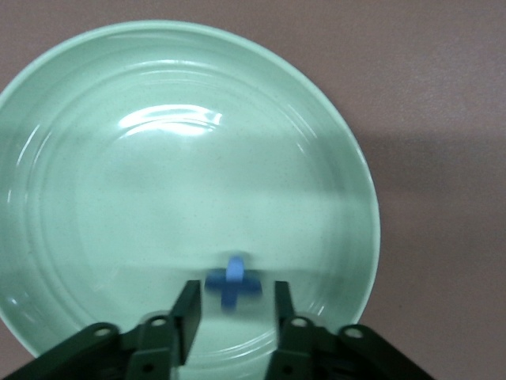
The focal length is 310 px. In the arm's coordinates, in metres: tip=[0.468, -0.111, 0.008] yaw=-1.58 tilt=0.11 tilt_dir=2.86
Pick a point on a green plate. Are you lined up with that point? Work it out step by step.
Green plate: pixel (168, 148)
Where the gripper would land: (236, 307)
Offset right in the picture ≈ -0.034 m
Offset up in the picture ≈ 0.086 m
Picture right, in the arm's axes = (cos(yaw), sin(yaw)) = (cos(-1.58), sin(-1.58)) = (-0.009, -1.000)
Picture up, in the arm's axes = (-sin(yaw), cos(yaw)) = (1.000, -0.009)
Move = offset right · picture right + offset up · picture up = -0.034 · (-0.009, -1.000) + 0.086 · (1.000, -0.009) = (0.086, 0.033) m
Target = tip + move = (0.468, -0.111) + (0.086, 0.033) = (0.554, -0.078) m
Length of the move = √(0.086² + 0.033²) = 0.092 m
Lined up (within 0.02 m)? 0.092 ≥ 0.02, so no
